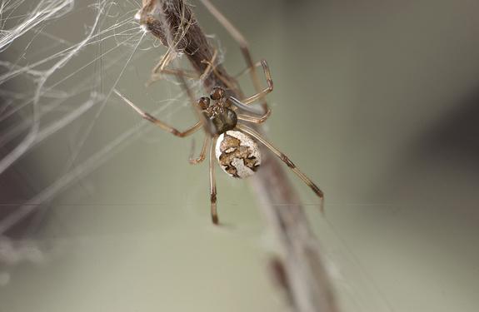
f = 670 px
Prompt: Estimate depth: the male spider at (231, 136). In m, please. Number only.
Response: 0.031

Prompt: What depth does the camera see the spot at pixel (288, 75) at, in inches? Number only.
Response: 1.5

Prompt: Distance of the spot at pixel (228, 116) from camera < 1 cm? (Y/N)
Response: N

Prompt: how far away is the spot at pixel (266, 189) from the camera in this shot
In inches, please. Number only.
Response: 1.1

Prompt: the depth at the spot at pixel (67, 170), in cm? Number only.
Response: 3.2

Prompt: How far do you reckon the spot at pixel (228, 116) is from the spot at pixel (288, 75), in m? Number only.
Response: 0.009

